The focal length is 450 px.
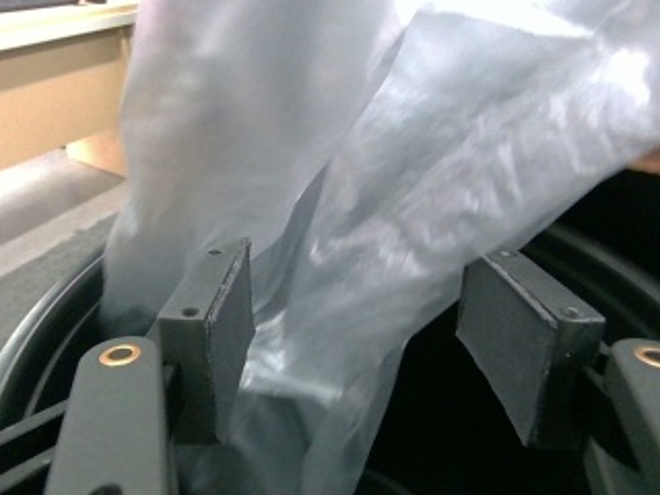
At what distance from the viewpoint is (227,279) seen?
8.4cm

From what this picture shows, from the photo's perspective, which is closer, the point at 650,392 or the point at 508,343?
the point at 650,392

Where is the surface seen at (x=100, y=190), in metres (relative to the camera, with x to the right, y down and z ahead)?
(-1.034, -0.254, 1.976)

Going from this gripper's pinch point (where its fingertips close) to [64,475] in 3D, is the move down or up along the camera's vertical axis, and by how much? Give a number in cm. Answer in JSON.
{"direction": "down", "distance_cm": 1.7}

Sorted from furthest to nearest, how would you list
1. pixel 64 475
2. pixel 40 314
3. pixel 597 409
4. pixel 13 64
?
1. pixel 13 64
2. pixel 40 314
3. pixel 597 409
4. pixel 64 475

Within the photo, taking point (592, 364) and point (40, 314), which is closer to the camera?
point (592, 364)

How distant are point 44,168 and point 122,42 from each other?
0.84 m

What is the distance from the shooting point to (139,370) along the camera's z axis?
64 mm

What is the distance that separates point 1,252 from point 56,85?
2.110ft

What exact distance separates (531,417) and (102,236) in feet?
6.15

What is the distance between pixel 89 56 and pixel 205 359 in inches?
73.03

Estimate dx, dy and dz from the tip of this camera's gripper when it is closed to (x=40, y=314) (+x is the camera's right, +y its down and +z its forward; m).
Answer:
(-0.109, 0.016, 0.040)

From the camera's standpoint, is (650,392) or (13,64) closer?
(650,392)

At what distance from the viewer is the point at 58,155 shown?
2.22 m

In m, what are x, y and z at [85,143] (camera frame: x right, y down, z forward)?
(-1.175, -0.500, 2.108)

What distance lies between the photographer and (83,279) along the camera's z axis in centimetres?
17.2

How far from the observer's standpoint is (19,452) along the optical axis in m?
0.06

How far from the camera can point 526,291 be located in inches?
3.12

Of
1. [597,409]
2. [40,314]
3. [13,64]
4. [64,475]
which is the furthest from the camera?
[13,64]

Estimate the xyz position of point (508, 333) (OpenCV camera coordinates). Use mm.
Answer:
(33, 16, 84)

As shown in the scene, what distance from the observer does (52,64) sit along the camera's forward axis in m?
1.46

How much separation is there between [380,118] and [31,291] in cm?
168.7

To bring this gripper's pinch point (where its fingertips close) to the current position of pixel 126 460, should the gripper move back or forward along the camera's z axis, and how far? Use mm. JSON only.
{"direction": "back", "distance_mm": 65}

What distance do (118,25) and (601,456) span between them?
1.93 metres

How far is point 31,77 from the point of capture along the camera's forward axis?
1.42m

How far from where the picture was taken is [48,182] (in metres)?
2.01

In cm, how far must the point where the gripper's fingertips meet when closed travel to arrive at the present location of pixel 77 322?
11.7
